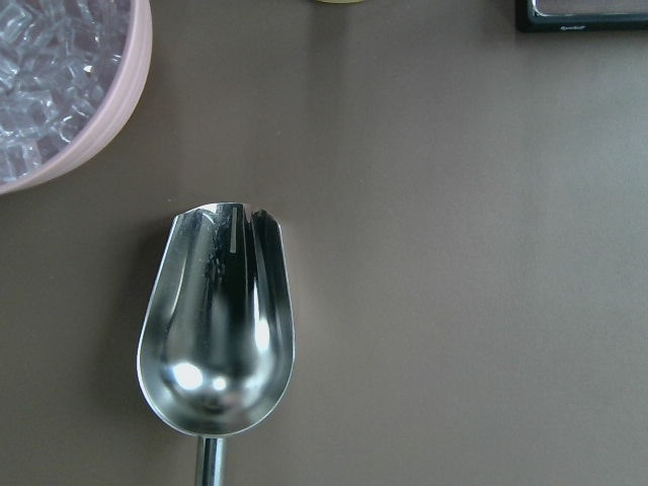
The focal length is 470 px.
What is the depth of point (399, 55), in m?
0.324
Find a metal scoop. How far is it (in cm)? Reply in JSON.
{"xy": [218, 324], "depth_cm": 31.1}
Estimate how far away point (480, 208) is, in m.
0.328
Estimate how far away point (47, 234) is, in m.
0.331
